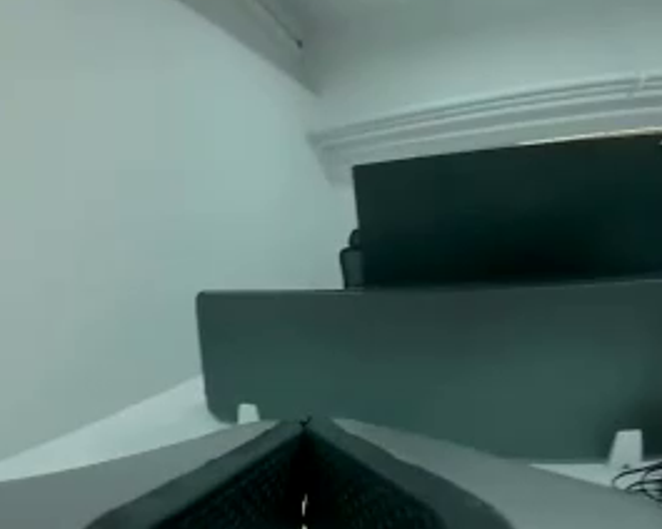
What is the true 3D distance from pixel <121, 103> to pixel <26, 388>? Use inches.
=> Just about 48.2 in.
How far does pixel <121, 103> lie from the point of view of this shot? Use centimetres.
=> Roughly 145.1 cm from the viewpoint.
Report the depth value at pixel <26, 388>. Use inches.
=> Roughly 40.7 in.
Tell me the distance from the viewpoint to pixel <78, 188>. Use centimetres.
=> Looks like 126.9 cm.
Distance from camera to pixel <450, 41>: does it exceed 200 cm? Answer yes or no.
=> yes
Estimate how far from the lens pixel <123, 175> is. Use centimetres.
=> Depth: 147.2 cm.
